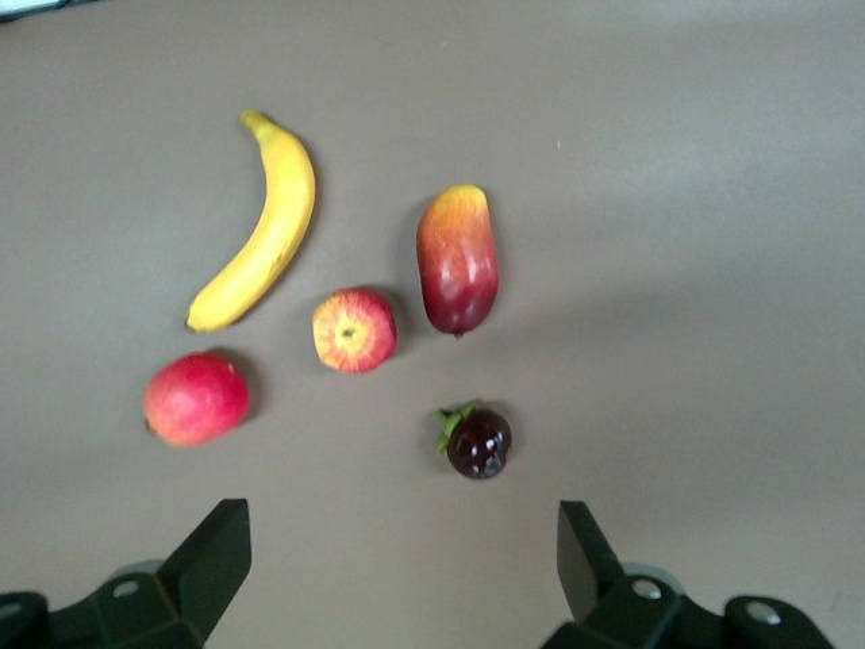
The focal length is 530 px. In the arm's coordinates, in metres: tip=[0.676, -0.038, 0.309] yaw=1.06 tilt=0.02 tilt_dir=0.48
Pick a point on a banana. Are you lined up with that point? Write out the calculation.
Banana: at (264, 230)
Where the gripper would land: (419, 364)
Gap right in the image ≈ -0.121 m
Gap up in the image ≈ 0.118 m
Image right, in the arm's axes = (cos(yaw), sin(yaw)) = (cos(1.06), sin(1.06)) = (0.489, 0.872)
Image up, in the arm's axes = (-sin(yaw), cos(yaw)) = (-0.872, 0.489)
Move = gap right × image right + gap up × image up = -0.121 × (0.489, 0.872) + 0.118 × (-0.872, 0.489) = (-0.162, -0.048) m
Goal = tip + move = (0.676, -0.038) + (-0.162, -0.048) = (0.514, -0.086) m
Length of the move = √((-0.162)² + (-0.048)²) = 0.169 m
Lined up (within 0.02 m)? 0.169 ≥ 0.02, so no
